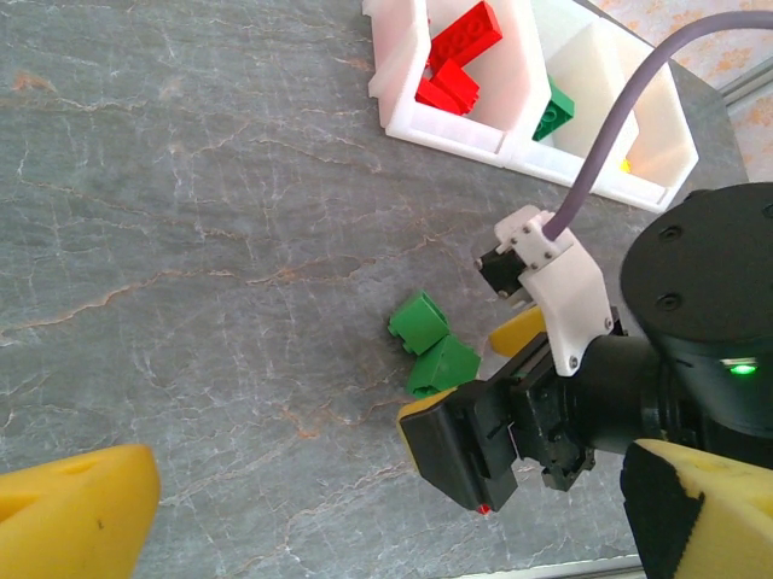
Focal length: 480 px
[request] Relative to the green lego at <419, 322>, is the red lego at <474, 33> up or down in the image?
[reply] up
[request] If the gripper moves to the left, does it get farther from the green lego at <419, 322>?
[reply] yes
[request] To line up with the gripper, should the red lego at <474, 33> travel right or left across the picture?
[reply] left
